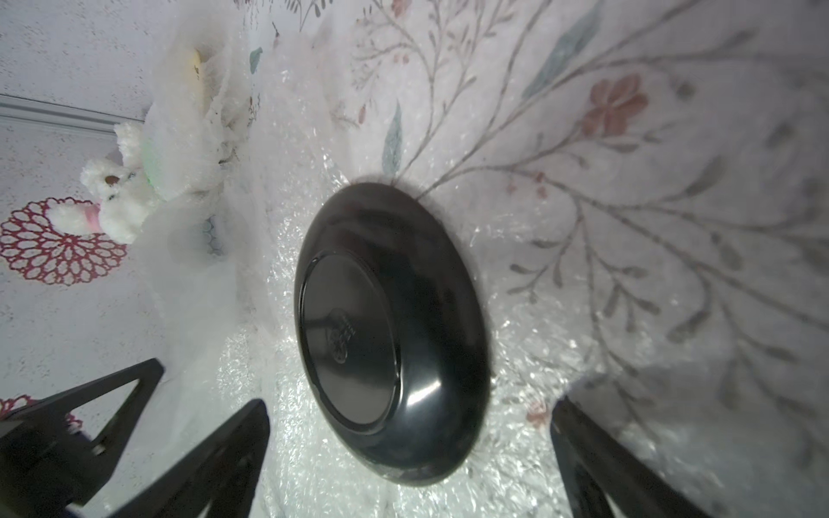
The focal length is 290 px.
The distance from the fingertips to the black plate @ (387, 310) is 4.3 centimeters.
